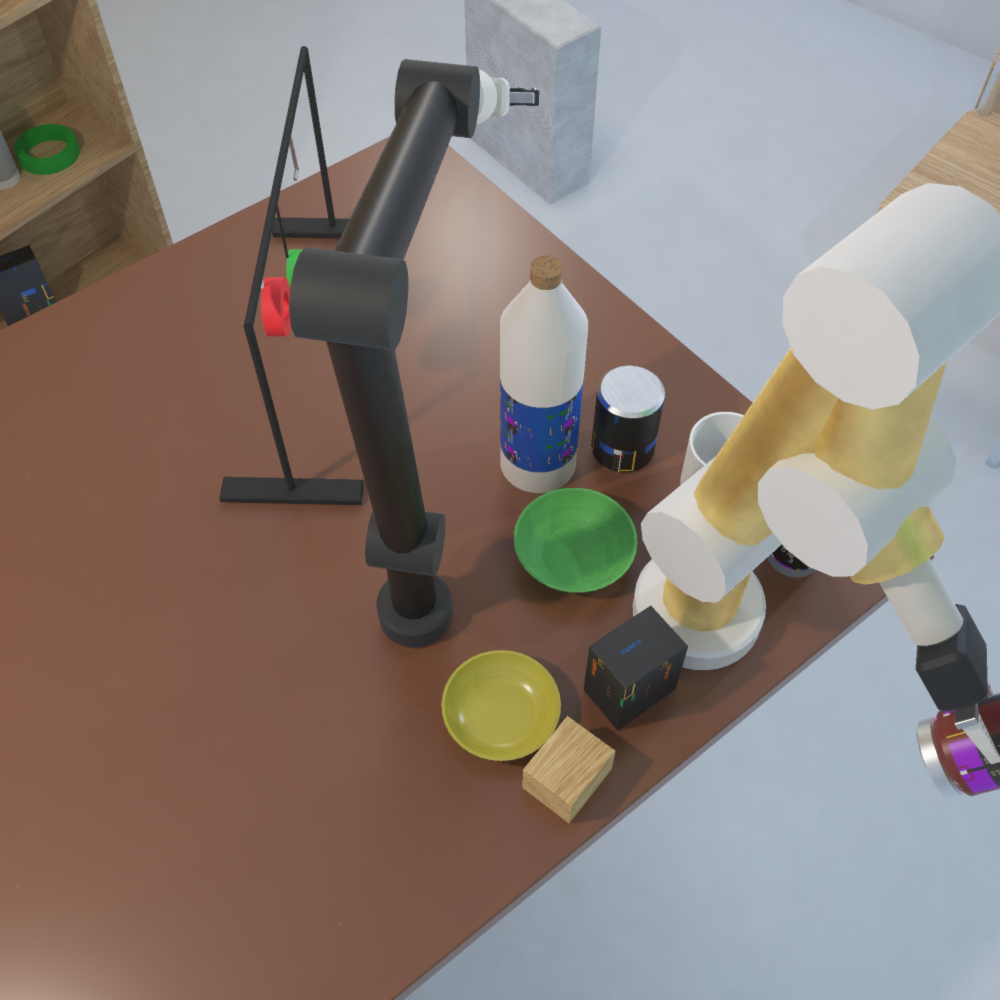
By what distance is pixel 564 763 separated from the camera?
3.548 ft

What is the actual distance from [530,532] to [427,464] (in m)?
0.16

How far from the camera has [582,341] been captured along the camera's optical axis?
113.3cm

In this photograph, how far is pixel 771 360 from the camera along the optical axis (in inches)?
100.36

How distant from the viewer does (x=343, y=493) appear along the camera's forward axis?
1.30m

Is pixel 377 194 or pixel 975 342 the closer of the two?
pixel 377 194

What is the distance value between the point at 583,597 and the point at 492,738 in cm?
18.9

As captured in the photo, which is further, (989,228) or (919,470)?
(919,470)

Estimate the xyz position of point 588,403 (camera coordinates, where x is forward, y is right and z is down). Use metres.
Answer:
(1.387, 0.107, -0.116)

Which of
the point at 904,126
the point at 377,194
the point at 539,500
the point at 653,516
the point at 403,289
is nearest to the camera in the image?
the point at 403,289

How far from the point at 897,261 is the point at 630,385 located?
0.57 meters

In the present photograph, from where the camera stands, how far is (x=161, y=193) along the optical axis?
2.86 m

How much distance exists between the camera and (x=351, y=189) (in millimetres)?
1602

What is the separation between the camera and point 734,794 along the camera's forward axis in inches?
78.53

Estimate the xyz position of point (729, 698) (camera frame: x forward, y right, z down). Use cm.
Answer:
(117.1, 23.3, 20.2)

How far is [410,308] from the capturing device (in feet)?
4.84

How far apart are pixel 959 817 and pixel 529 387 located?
1.29 m

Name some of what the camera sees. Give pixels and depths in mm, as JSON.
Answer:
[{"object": "box", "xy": [634, 667], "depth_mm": 1082}]
